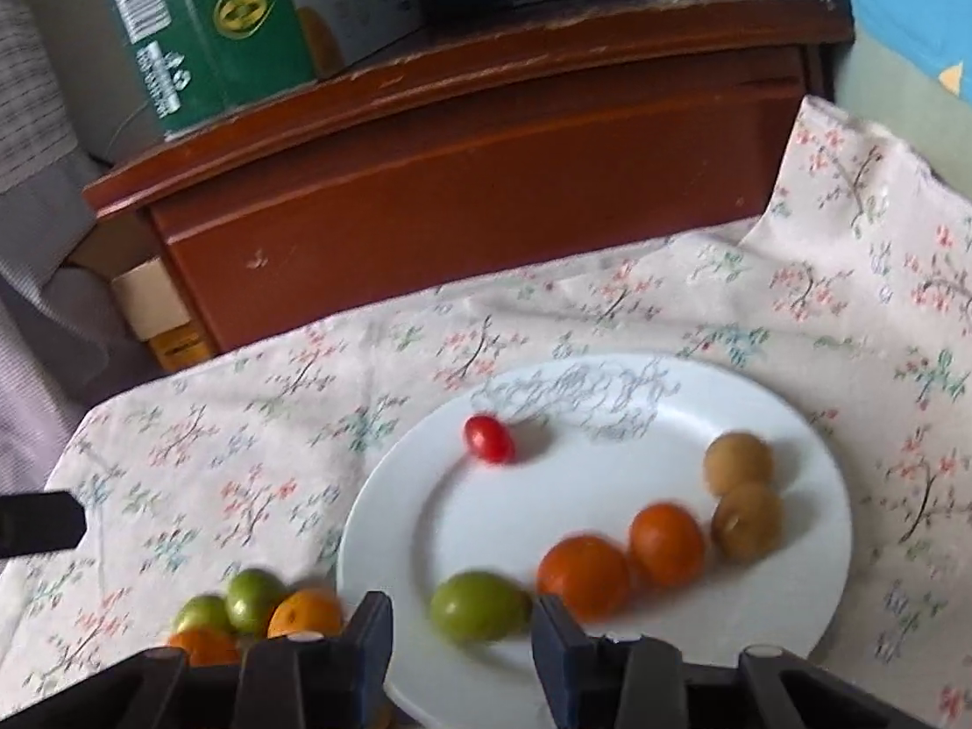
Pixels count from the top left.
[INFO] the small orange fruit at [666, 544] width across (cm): 2.7
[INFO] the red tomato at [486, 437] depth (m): 0.292
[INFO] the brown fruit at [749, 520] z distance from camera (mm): 214
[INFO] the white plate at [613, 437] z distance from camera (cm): 29.4
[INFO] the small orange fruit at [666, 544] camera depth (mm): 215
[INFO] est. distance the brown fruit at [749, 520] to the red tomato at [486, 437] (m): 0.123
